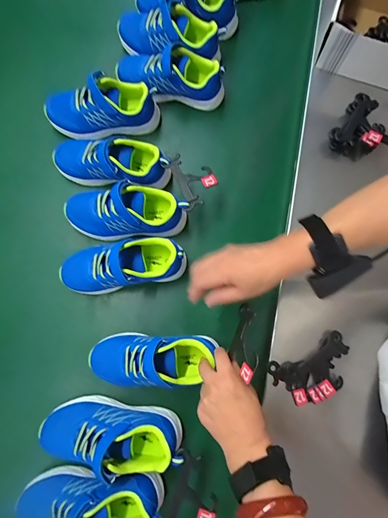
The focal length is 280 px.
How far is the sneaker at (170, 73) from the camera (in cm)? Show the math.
Opposite edges: (115, 68), (224, 88)
Actual span parallel to the image plane ≈ 21.1 cm
Apparent span = √((224 − 115)² + (88 − 68)²) = 111 px
Distance from the camera = focal length × actual span / apparent span = 280 × 21.1 / 111 = 53.2 cm
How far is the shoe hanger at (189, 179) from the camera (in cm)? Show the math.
Opposite edges: (178, 154), (202, 204)
Actual span parallel to the image plane ≈ 9.1 cm
Apparent span = √((202 − 178)² + (204 − 154)²) = 55 px
Distance from the camera = focal length × actual span / apparent span = 280 × 9.1 / 55 = 46.3 cm
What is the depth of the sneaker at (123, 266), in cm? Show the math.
Opposite edges: (59, 277), (186, 254)
Actual span parallel to the image plane ≈ 20.9 cm
Apparent span = √((186 − 59)² + (277 − 254)²) = 129 px
Distance from the camera = focal length × actual span / apparent span = 280 × 20.9 / 129 = 45.4 cm
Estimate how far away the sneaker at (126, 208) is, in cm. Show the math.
Opposite edges: (64, 214), (190, 205)
Actual span parallel to the image plane ≈ 21.0 cm
Apparent span = √((190 − 64)² + (214 − 205)²) = 126 px
Distance from the camera = focal length × actual span / apparent span = 280 × 21.0 / 126 = 46.7 cm
